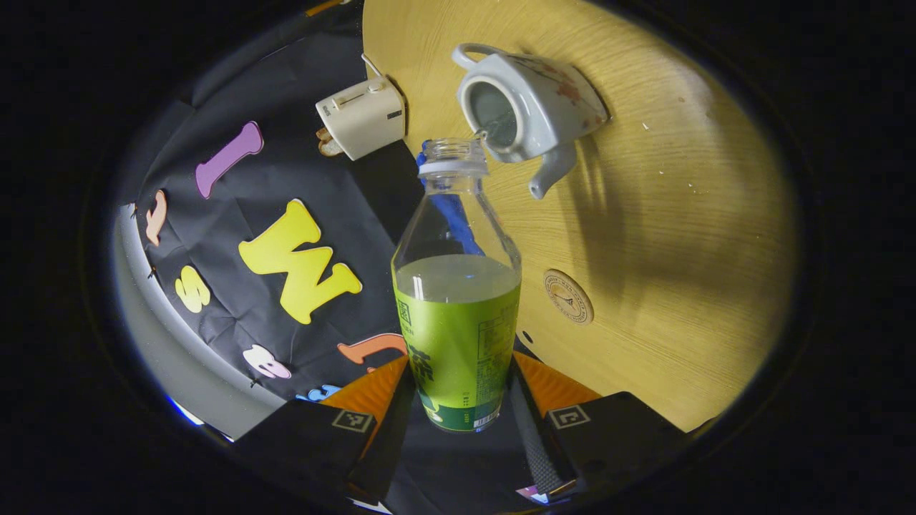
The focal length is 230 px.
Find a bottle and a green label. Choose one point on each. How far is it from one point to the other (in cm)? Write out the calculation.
Bottle: pixel (456, 262), depth ~ 8.4 cm
Green label: pixel (459, 333), depth ~ 8.5 cm
Difference across the image ~ 3.2 cm
Depth difference = 8.5 - 8.4 = 0.1 cm
Total distance = sqrt(difference across the image**2 + depth difference**2) = sqrt(3.2**2 + 0.1**2) = 3.2 cm
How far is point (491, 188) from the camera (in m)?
0.308
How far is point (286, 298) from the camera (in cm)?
55.5
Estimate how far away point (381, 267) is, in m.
0.609
